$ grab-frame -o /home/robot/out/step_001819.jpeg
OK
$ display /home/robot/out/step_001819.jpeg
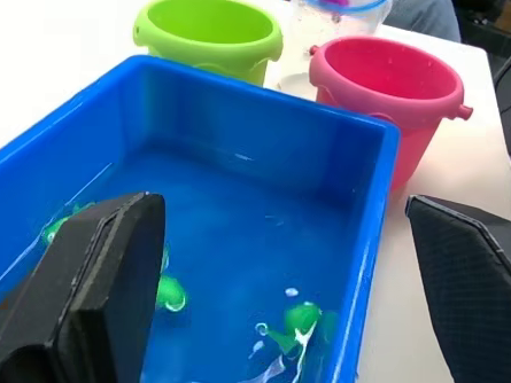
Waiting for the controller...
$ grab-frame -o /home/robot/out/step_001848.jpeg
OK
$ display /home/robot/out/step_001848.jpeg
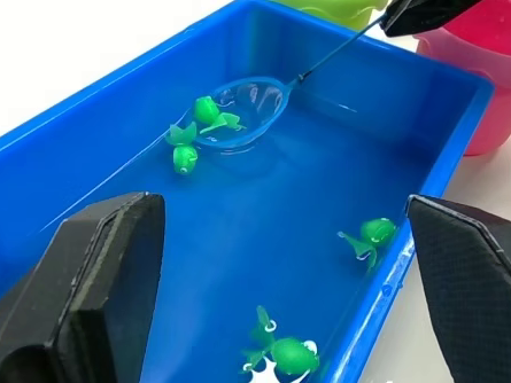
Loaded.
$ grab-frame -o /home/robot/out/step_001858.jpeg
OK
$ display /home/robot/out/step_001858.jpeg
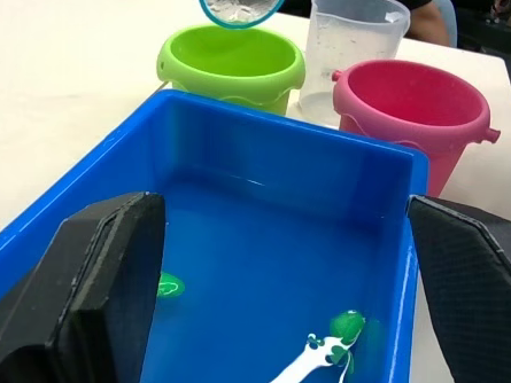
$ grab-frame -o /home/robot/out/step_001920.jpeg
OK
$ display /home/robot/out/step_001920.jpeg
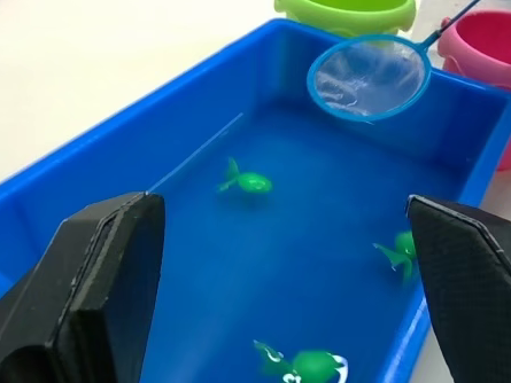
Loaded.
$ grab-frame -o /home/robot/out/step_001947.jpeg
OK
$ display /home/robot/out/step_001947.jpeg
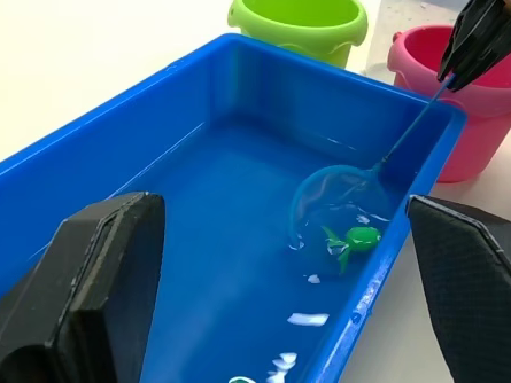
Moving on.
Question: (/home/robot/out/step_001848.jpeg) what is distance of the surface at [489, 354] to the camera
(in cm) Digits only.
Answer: 6.5

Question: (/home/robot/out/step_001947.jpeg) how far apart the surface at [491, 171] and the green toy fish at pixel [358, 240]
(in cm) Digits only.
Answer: 15.9

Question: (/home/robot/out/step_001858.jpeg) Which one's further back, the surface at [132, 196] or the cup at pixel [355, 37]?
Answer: cup at pixel [355, 37]

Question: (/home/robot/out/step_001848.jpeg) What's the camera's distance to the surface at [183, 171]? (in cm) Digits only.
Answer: 27.8

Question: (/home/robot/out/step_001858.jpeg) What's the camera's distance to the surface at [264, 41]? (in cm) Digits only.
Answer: 36.4

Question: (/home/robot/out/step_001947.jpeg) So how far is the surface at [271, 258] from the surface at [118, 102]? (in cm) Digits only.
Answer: 12.7

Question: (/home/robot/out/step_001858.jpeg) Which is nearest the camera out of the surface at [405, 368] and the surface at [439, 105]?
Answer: surface at [405, 368]

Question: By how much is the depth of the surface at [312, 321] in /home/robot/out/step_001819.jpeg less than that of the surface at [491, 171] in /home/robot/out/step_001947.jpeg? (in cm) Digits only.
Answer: 13.3

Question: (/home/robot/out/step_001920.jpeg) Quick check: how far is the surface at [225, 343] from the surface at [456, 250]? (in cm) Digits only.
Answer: 15.5

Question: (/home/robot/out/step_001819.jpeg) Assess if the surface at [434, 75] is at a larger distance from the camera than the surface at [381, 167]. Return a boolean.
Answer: True

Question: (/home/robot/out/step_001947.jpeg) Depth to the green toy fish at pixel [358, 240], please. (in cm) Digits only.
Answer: 25.9

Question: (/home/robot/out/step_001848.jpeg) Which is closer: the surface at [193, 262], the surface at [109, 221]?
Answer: surface at [109, 221]

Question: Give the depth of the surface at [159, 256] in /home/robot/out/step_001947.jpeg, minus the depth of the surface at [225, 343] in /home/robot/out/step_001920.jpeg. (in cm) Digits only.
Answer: -11.8

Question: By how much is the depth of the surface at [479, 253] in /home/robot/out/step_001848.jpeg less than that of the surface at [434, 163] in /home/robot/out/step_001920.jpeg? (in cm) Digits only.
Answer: 24.8

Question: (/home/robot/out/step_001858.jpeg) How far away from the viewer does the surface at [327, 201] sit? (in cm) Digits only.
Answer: 30.3

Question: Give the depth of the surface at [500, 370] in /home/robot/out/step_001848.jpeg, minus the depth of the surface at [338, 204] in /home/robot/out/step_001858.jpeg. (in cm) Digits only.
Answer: -23.8

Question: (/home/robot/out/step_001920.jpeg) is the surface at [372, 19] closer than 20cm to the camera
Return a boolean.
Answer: False

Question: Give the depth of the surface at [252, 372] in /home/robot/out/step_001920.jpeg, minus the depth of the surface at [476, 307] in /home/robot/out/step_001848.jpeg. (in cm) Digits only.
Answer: 12.9

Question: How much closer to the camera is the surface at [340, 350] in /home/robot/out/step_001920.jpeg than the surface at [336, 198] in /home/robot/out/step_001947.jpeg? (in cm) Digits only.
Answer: 9.8

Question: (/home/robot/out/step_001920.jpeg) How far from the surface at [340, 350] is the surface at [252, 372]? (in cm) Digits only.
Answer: 4.3

